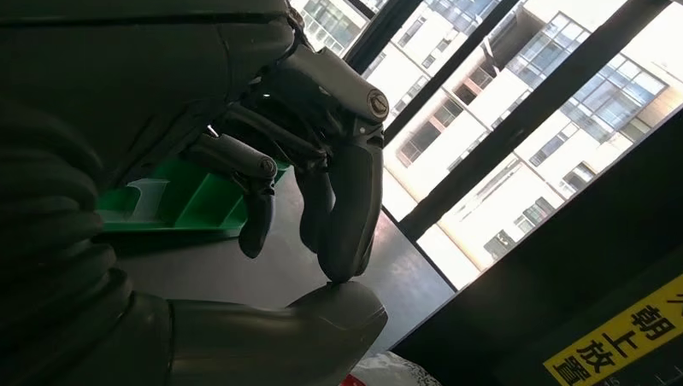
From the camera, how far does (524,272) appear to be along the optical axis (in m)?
0.217

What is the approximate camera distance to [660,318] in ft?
0.599

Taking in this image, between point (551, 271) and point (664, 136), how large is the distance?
0.090 m

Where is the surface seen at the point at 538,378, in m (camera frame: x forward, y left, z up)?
(0.210, -0.116, -0.109)

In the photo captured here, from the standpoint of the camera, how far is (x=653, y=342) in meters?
0.184

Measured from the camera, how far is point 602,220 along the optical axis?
19.7 cm

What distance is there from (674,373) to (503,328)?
8.1 cm

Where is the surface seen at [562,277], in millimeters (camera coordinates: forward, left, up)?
(206, -126, -48)

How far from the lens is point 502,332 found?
222 mm

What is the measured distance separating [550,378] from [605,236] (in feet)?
0.289

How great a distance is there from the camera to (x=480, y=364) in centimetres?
22.8

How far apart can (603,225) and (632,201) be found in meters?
0.019

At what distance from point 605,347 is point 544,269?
0.164ft

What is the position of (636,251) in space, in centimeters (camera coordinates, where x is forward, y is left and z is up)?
(18.8, -15.5, -3.1)

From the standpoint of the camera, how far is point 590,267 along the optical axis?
199mm

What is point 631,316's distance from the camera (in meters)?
0.189

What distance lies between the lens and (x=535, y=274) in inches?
8.41

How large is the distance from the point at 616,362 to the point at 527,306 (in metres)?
0.050
